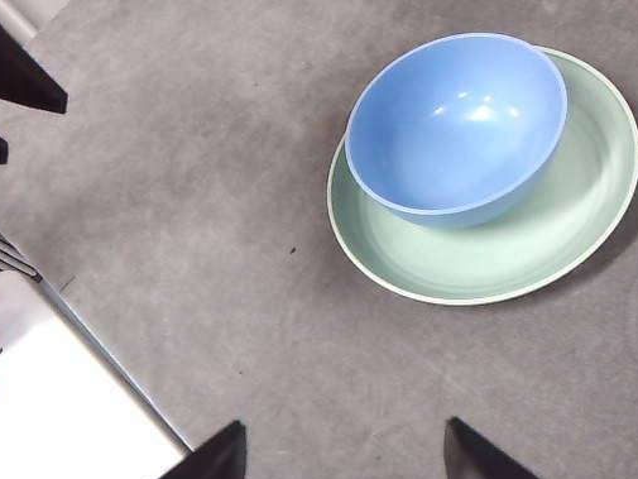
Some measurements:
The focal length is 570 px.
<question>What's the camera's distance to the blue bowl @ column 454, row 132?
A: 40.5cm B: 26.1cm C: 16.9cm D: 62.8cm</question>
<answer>A</answer>
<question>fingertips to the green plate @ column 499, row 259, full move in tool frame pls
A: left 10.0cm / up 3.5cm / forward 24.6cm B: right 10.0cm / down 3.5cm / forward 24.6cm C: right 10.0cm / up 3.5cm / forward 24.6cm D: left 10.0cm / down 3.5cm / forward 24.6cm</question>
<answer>B</answer>
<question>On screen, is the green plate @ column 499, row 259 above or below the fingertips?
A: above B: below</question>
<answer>A</answer>
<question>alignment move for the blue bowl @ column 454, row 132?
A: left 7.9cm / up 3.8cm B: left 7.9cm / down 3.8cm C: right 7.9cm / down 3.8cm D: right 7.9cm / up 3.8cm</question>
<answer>D</answer>
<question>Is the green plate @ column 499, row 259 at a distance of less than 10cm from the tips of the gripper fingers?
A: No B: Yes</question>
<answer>A</answer>
